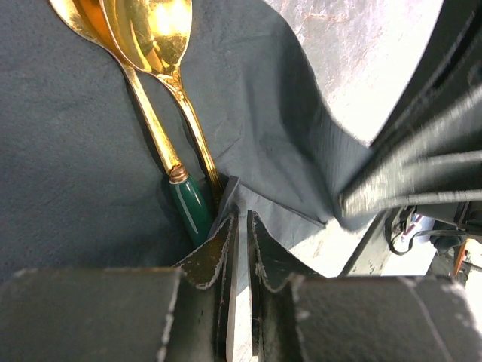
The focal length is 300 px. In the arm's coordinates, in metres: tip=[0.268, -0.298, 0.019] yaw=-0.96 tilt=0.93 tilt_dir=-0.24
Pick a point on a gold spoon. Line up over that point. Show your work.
Gold spoon: at (149, 29)
Spot straight below the gripper: (224, 211)
Gap right in the image ≈ -0.040 m
Gap up in the image ≈ 0.083 m
Image right, in the arm's axes = (cos(yaw), sin(yaw)) = (cos(-0.96), sin(-0.96)) = (0.574, -0.819)
Image up, in the arm's axes = (-sin(yaw), cos(yaw)) = (0.819, 0.574)
Move = gap right × image right + gap up × image up = -0.040 × (0.574, -0.819) + 0.083 × (0.819, 0.574) = (0.045, 0.080) m
New position = tip + move = (0.268, -0.298) + (0.045, 0.080) = (0.313, -0.218) m
Length of the move = √(0.045² + 0.080²) = 0.092 m
Lined up already (within 0.02 m)? 0.092 ≥ 0.02, so no
